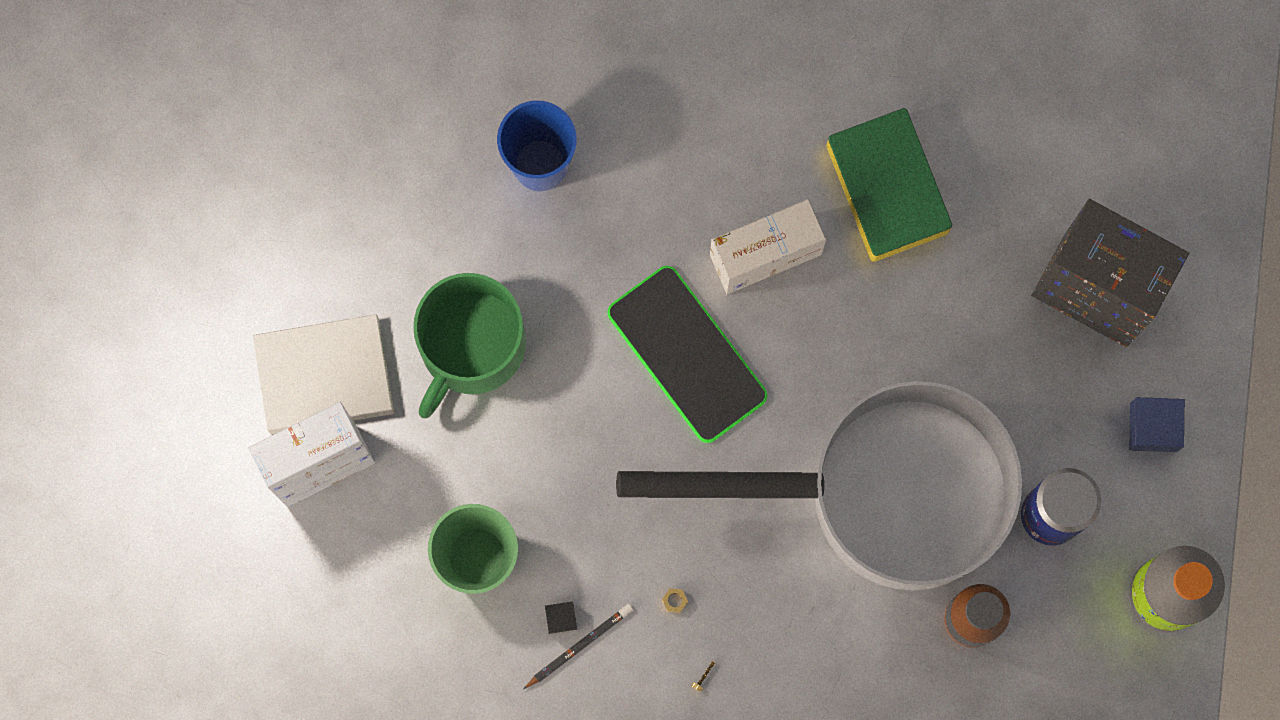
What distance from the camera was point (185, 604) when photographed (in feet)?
10.177

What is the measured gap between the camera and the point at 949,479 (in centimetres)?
311.3

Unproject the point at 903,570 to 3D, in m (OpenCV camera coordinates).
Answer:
(0.225, 0.179, 3.102)

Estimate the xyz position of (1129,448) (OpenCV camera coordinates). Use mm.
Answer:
(419, 76, 3117)

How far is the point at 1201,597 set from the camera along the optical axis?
2954 millimetres

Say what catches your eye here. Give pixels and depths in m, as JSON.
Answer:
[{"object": "phone", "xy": [687, 354], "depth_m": 3.123}]

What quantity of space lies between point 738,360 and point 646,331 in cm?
8.3

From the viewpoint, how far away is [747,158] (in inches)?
124.21

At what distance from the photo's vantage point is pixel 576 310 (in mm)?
3137

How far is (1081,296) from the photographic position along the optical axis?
3.032 m

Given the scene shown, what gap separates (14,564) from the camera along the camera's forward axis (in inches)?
122.31

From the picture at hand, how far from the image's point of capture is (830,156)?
3151 mm

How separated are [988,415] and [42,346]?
0.813 meters

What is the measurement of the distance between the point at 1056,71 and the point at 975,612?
19.63 inches

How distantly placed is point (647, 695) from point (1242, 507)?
116.9 cm
